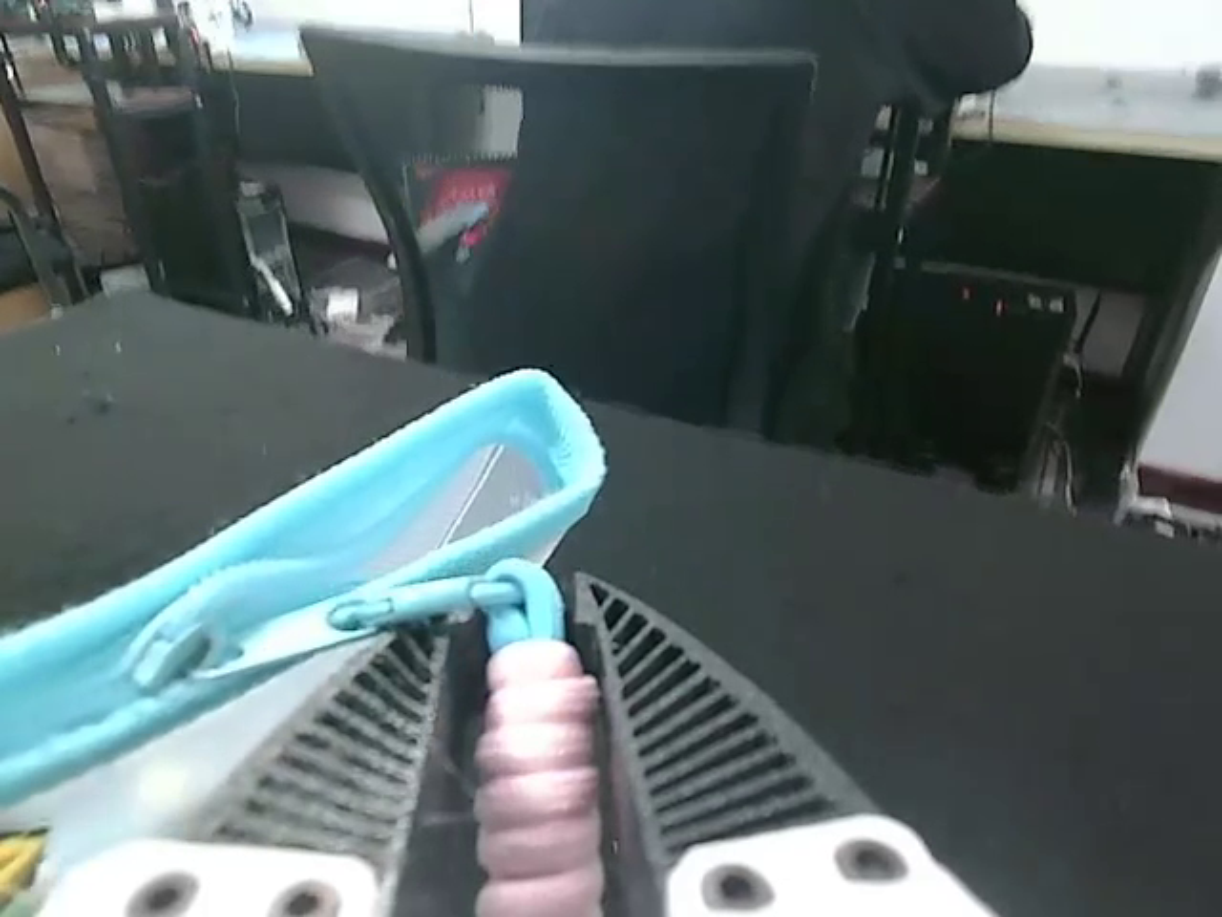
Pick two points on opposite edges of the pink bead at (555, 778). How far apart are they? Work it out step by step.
True size ≈ 1.5 cm
Edges: (480, 778), (598, 778)
Size in the image = 598 − 480 = 118 px
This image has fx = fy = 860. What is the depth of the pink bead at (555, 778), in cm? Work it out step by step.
Distance from the camera = focal length × true size / size in the image = 860 × 1.5 / 118 = 10.9 cm
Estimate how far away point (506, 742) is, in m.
0.11
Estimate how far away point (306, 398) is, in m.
0.50
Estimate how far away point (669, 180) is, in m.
0.77
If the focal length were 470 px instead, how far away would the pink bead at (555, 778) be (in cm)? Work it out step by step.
Distance from the camera = focal length × true size / size in the image = 470 × 1.5 / 118 = 6.0 cm
